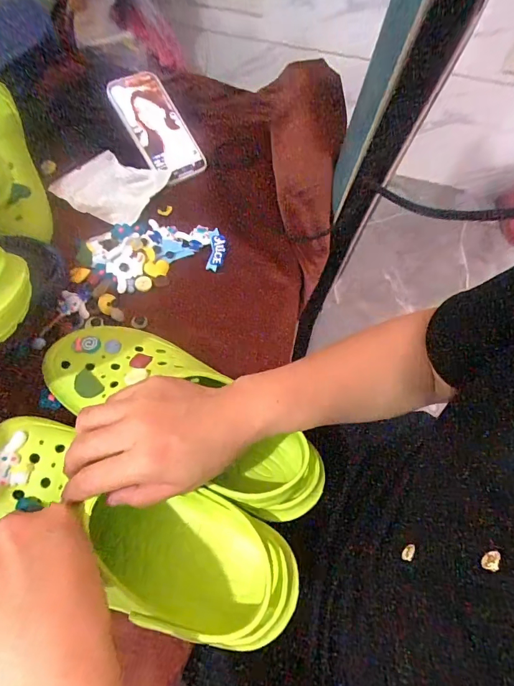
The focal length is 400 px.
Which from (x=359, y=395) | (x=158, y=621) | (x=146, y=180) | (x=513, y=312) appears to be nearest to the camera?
(x=158, y=621)

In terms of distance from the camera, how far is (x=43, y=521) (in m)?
0.255

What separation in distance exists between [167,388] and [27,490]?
15.1 centimetres

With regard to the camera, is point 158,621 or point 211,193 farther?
point 211,193

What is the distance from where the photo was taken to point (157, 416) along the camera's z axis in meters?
0.284

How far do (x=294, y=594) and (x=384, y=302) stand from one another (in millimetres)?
1293

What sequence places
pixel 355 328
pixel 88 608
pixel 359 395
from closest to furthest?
pixel 88 608
pixel 359 395
pixel 355 328

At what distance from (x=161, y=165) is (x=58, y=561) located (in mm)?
523

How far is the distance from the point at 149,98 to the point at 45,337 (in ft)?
1.304

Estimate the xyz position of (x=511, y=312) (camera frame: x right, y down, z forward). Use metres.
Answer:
(0.194, -0.023, 0.305)

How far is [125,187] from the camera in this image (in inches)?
23.35

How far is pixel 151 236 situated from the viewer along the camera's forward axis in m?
0.527

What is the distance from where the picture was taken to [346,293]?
144.4cm

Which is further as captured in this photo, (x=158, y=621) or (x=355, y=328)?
(x=355, y=328)

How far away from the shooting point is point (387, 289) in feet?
4.694

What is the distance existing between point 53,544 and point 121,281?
313mm

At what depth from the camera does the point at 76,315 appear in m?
0.461

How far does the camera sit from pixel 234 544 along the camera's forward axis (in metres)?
0.332

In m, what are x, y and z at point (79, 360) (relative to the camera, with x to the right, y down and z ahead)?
(-0.167, 0.016, 0.375)

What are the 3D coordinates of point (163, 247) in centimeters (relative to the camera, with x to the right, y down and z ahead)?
(-12.2, -12.5, 52.3)

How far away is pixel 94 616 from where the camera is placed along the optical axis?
221 mm

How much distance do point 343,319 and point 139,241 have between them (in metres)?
1.095

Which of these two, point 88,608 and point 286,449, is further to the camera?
point 286,449
